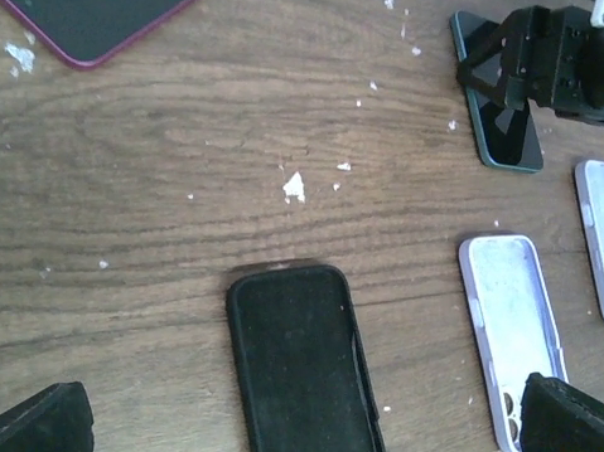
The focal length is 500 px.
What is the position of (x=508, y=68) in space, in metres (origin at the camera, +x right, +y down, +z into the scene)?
(0.146, -0.111, 0.347)

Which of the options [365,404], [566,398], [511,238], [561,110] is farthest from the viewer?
[511,238]

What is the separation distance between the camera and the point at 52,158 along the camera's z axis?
0.248 meters

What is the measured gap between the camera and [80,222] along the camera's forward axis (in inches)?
9.69

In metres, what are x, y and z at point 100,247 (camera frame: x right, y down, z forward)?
(-0.101, 0.011, 0.247)

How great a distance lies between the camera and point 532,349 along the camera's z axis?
36.4cm

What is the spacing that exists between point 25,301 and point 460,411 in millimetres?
267

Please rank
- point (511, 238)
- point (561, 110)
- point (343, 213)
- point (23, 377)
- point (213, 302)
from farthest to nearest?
point (511, 238), point (561, 110), point (343, 213), point (213, 302), point (23, 377)

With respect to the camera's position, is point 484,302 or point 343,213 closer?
point 343,213

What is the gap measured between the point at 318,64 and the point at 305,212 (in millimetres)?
111

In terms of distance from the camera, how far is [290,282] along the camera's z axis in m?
0.286

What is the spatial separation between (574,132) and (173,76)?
1.265ft

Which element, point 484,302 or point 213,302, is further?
point 484,302

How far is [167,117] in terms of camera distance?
0.927 ft

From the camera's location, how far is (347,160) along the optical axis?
33.5 centimetres

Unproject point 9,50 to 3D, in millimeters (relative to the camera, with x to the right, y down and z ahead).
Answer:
(-150, -90, 252)

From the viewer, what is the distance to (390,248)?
1.092ft

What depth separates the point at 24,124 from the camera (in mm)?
246

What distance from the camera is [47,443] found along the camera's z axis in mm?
79

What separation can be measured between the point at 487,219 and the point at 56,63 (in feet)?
1.026

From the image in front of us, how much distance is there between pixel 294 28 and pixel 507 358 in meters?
0.278

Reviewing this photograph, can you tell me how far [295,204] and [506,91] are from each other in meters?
0.174

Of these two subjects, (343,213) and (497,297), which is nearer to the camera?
(343,213)
